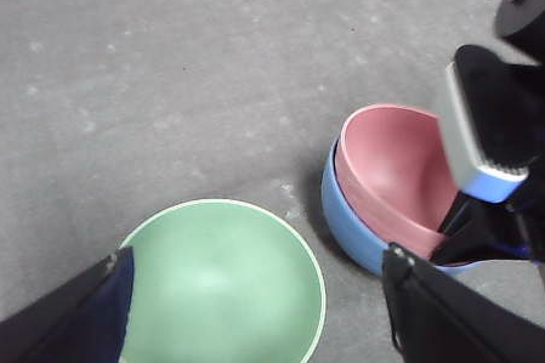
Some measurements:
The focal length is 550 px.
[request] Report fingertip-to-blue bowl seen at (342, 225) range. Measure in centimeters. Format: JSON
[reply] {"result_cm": 29.7}
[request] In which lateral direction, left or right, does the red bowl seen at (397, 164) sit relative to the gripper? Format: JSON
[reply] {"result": "right"}
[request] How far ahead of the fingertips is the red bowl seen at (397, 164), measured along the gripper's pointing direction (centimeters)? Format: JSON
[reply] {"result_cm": 34.0}
